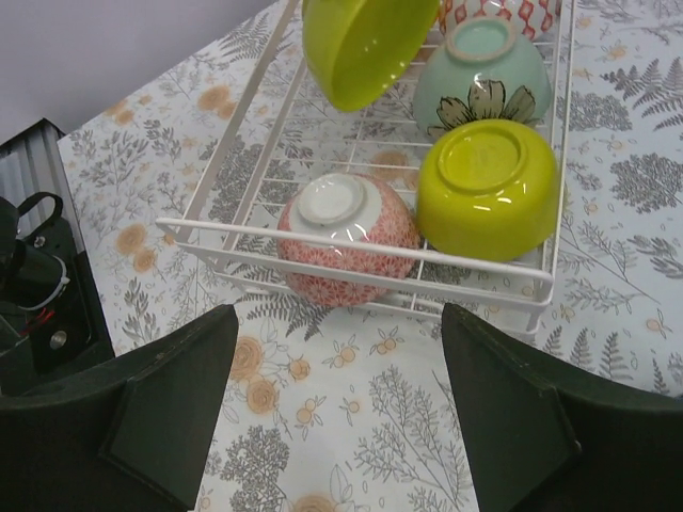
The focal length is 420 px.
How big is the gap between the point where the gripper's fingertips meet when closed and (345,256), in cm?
13.8

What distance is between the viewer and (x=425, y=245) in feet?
1.094

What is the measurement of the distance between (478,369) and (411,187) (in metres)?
0.321

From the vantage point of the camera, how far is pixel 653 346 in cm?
29.8

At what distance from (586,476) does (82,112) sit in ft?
2.545

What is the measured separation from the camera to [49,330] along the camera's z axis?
17.40 inches

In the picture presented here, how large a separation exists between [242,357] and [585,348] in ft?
0.917

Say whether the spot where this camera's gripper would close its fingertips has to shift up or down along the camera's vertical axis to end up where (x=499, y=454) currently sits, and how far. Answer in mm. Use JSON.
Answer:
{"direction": "down", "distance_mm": 25}

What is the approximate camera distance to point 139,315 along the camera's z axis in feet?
1.402

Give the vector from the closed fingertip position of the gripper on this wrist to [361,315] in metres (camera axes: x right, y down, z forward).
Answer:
(0.018, 0.028, 0.217)

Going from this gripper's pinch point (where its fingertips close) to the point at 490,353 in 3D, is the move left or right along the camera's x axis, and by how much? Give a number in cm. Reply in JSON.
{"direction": "right", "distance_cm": 3.7}

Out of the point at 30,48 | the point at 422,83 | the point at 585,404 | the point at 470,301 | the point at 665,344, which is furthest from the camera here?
the point at 30,48

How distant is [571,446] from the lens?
0.212 ft

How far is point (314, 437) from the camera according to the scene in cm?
33.0

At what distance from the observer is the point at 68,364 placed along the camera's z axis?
420 millimetres

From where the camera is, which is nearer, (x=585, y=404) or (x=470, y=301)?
(x=585, y=404)

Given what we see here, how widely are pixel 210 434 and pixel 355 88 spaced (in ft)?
0.885

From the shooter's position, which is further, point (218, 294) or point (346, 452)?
point (218, 294)

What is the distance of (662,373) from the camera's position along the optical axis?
11.41 inches

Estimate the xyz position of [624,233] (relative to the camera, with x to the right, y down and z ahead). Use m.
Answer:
(0.232, -0.023, 0.340)

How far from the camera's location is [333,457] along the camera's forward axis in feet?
1.051

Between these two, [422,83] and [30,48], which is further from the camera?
[30,48]

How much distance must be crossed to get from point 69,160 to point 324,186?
0.466m

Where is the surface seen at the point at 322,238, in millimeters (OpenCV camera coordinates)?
(-12, -14, 269)

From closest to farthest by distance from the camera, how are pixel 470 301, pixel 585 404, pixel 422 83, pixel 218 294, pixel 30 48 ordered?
1. pixel 585 404
2. pixel 470 301
3. pixel 422 83
4. pixel 218 294
5. pixel 30 48

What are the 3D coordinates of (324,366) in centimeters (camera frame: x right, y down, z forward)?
(-1.4, 8.9, 35.4)

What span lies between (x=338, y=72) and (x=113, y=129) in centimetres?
42.3
